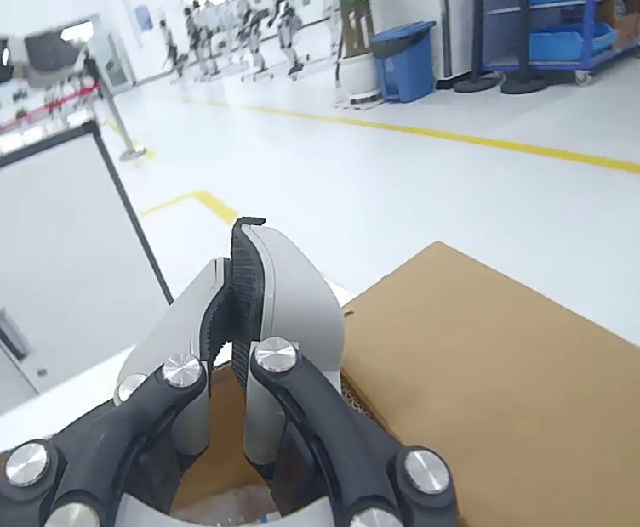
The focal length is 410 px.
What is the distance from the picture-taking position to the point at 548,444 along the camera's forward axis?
8.40 inches

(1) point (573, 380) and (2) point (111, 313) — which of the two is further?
(2) point (111, 313)

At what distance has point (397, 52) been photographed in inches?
128.97

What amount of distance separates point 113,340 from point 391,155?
208.7 centimetres

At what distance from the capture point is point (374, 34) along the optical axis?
356.7 cm

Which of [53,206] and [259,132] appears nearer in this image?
[53,206]

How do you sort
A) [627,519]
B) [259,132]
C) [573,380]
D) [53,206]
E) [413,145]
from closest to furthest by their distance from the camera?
[627,519], [573,380], [53,206], [413,145], [259,132]

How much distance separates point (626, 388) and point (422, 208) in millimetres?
1849

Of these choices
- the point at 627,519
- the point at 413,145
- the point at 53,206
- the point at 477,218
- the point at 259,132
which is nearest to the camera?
the point at 627,519

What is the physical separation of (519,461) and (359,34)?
3721 mm

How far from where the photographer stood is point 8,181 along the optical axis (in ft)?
1.987

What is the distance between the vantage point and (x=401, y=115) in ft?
10.352

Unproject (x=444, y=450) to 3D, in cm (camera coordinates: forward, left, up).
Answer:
(22.2, -5.7, -9.3)

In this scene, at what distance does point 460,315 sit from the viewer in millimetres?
279

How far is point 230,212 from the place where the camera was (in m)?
2.217

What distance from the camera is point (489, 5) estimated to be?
10.828 ft

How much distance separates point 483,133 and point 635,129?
0.702 metres

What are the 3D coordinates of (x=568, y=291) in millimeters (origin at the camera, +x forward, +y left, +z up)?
(1468, -753, -98)

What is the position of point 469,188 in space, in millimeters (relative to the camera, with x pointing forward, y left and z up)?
(2122, -682, 326)

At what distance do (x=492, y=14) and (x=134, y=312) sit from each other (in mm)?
3609

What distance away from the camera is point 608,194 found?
1908 millimetres

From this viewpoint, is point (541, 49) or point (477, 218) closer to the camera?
point (477, 218)

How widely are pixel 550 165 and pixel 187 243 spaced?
1.791 metres
